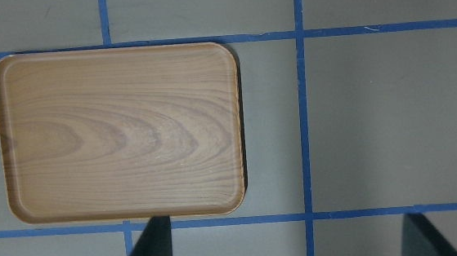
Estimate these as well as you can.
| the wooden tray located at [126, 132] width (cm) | 31.1 |
